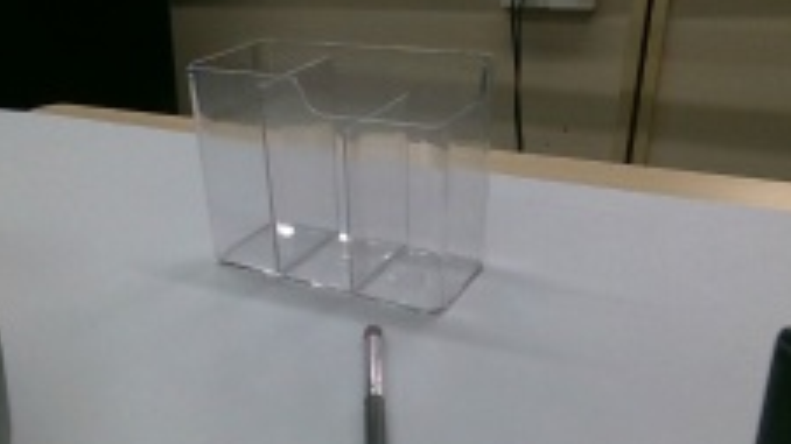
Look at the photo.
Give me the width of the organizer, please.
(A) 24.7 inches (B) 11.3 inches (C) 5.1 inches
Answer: (C) 5.1 inches
